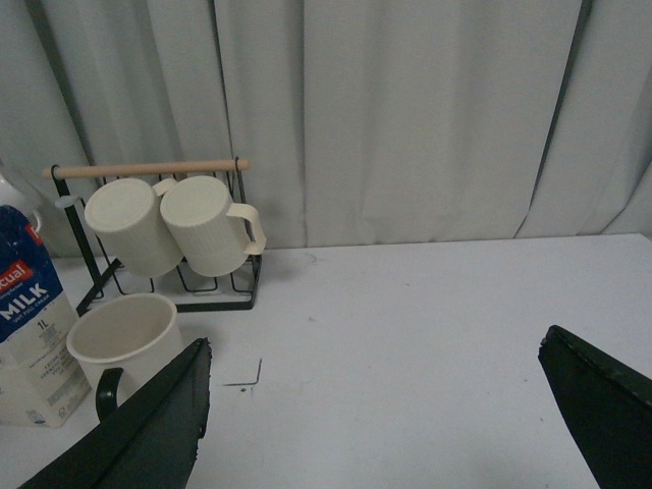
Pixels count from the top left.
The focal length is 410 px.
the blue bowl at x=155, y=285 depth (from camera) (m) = No blue bowl in this image
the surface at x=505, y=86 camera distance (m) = 0.50
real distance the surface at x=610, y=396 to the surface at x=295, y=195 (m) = 0.53
